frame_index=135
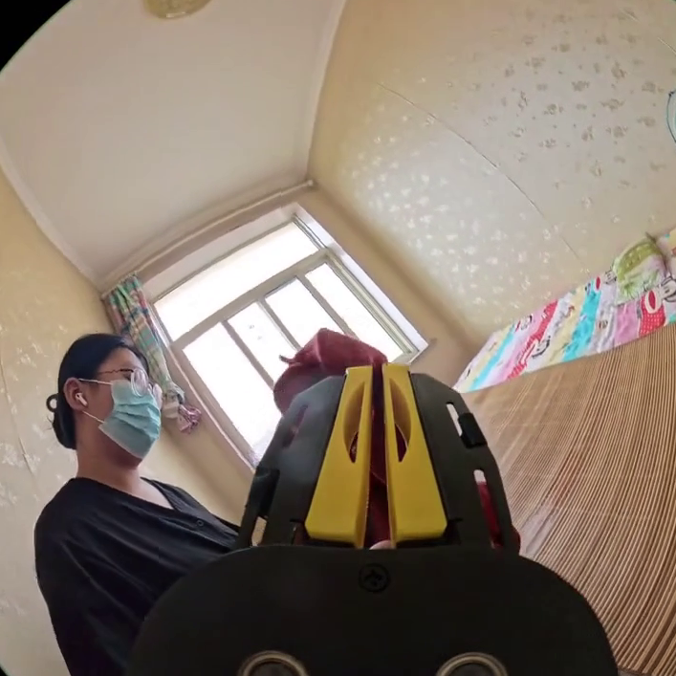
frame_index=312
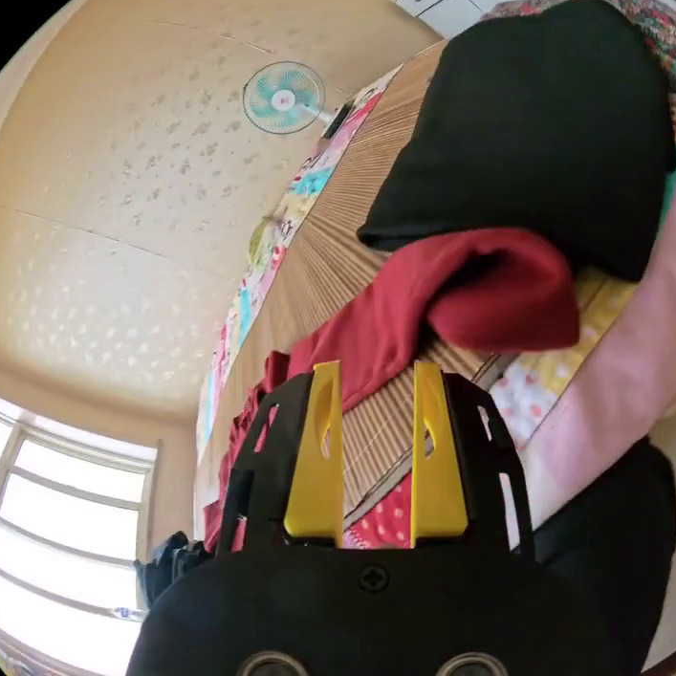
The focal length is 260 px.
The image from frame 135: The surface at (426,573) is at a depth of 3.7 centimetres.
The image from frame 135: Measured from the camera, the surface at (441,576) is 3.6 centimetres away.
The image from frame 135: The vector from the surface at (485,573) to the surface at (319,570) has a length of 3.5 centimetres.
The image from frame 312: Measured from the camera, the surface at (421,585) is 3.5 centimetres away.
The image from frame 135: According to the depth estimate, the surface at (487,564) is 3.6 centimetres from the camera.
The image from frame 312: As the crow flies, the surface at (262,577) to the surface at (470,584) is 4.3 centimetres.
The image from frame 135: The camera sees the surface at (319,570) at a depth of 4.1 centimetres.
